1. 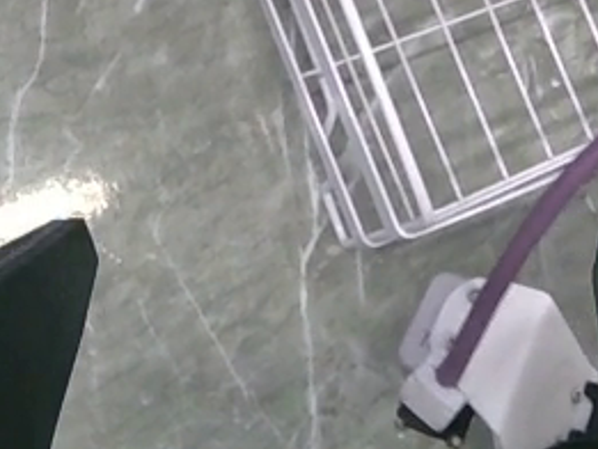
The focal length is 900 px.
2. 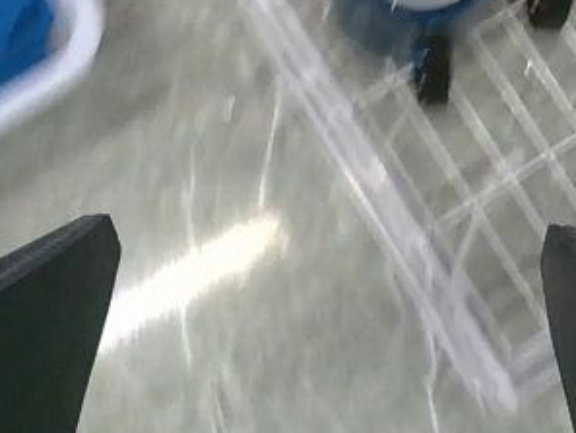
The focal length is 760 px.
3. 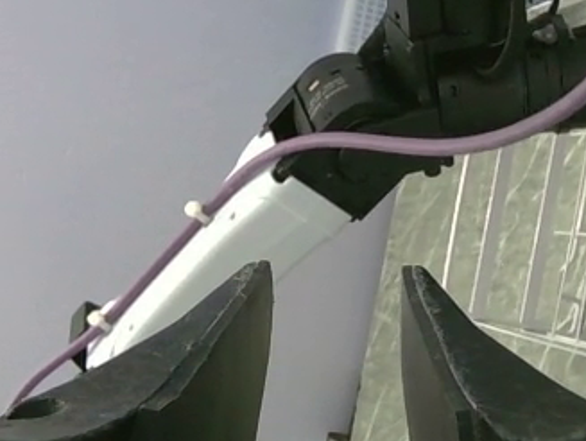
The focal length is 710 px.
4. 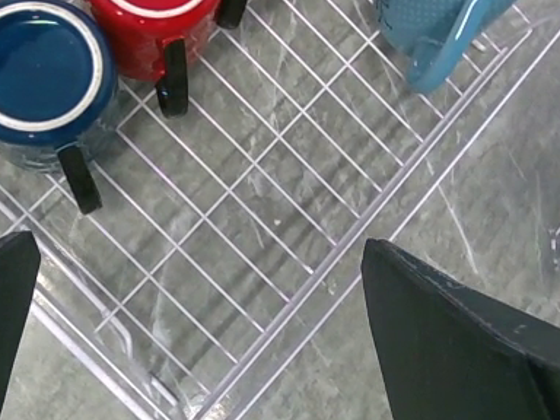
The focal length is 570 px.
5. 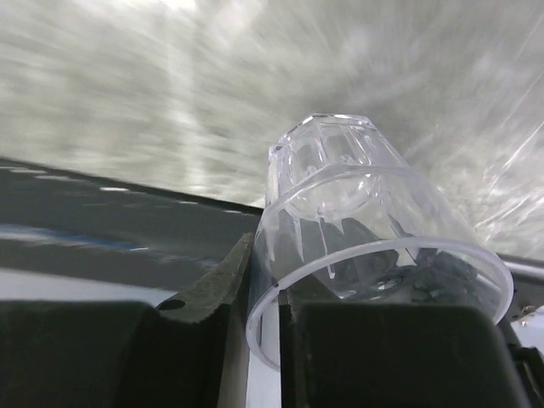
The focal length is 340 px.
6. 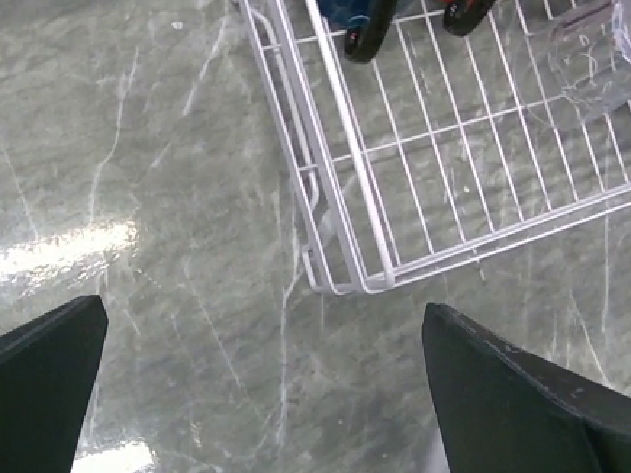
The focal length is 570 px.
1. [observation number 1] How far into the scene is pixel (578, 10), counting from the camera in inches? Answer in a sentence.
The camera is 19.6 in from pixel (578, 10).
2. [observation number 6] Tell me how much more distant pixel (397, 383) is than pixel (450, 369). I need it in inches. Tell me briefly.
Estimated 12.2 in.
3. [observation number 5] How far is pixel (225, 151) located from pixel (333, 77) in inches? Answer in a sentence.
It comes to 3.0 in.
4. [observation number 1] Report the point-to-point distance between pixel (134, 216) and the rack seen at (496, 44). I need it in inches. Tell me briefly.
About 8.5 in apart.
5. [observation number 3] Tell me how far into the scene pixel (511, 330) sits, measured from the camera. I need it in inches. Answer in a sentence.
I'd estimate 26.1 in.
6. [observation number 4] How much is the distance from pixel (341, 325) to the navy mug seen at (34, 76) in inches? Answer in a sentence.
I'd say 11.5 in.
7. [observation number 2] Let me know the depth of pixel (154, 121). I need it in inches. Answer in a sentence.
It's 19.0 in away.
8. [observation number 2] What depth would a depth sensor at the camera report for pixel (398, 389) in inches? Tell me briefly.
Looks like 18.4 in.
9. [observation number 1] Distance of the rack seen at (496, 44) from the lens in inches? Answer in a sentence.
The rack seen at (496, 44) sits about 19.2 in away.
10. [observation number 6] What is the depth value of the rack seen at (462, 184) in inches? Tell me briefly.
18.4 in from the camera.
